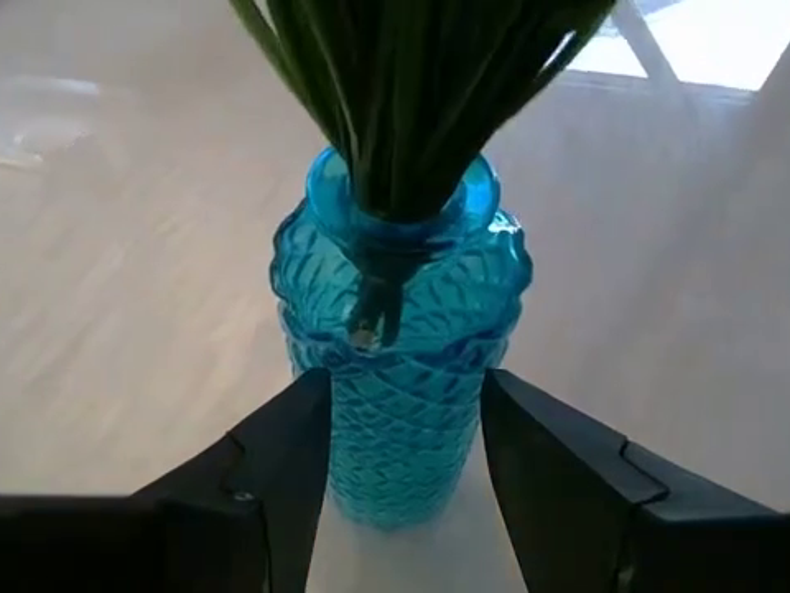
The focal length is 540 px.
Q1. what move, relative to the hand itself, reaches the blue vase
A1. right 0.003 m; up 0.006 m; back 0.005 m

